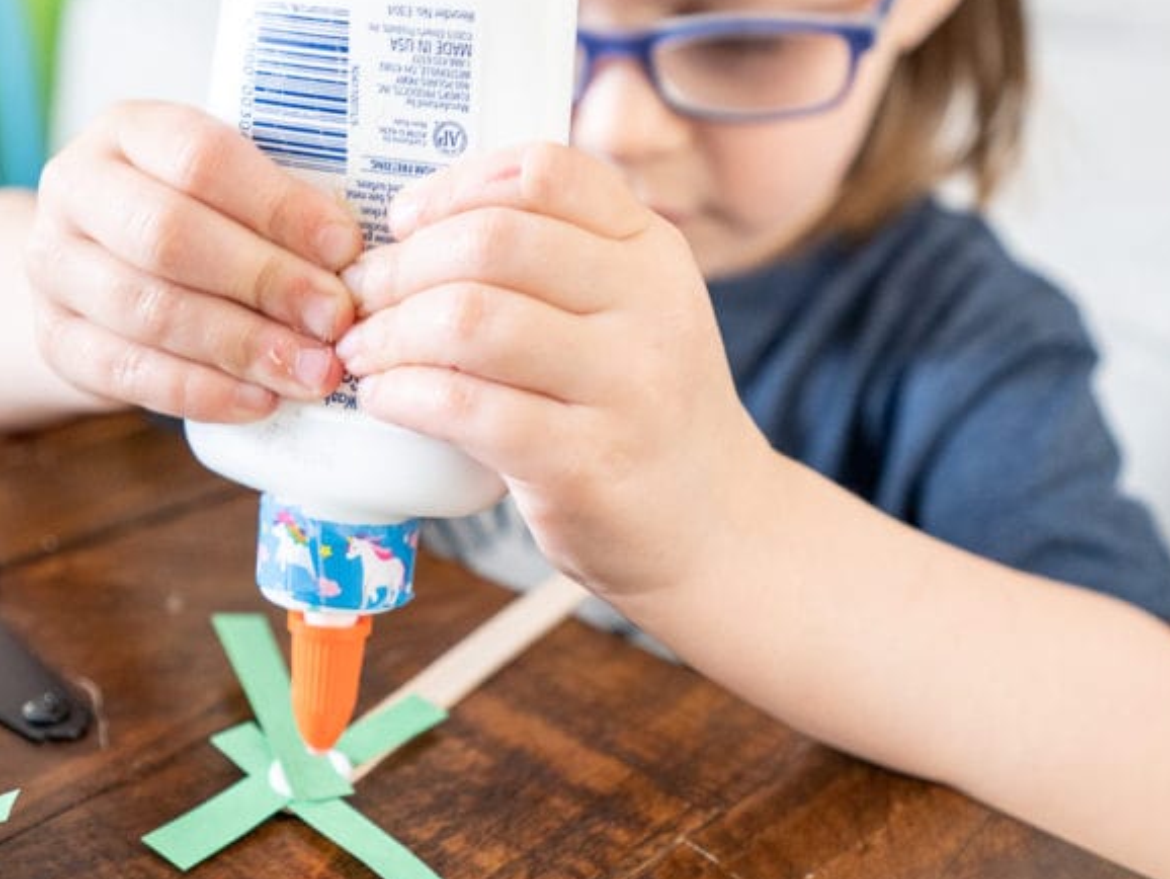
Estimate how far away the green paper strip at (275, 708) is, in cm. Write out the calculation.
Opposite edges: (233, 614), (322, 800)
Physical size ≈ 5.7 cm
Size in the image = sqrt((322 - 233)^2 + (800 - 614)^2) = 206 px
Focal length ≈ 1540 px
Distance from the camera = focal length * physical size / size in the image = 1540 * 5.7 / 206 = 42.6 cm
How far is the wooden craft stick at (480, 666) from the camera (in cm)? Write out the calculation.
Opposite edges: (347, 761), (578, 584)
Physical size ≈ 8.6 cm
Size in the image = sqrt((578 - 347)^2 + (761 - 584)^2) = 291 px
Distance from the camera = focal length * physical size / size in the image = 1540 * 8.6 / 291 = 45.5 cm
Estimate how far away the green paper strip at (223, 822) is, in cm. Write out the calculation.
Opposite edges: (160, 857), (284, 784)
Physical size ≈ 3.5 cm
Size in the image = sqrt((284 - 160)^2 + (857 - 784)^2) = 144 px
Distance from the camera = focal length * physical size / size in the image = 1540 * 3.5 / 144 = 37.4 cm
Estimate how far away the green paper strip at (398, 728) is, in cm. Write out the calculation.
Opposite edges: (341, 757), (430, 700)
Physical size ≈ 2.8 cm
Size in the image = sqrt((430 - 341)^2 + (757 - 700)^2) = 106 px
Distance from the camera = focal length * physical size / size in the image = 1540 * 2.8 / 106 = 40.7 cm
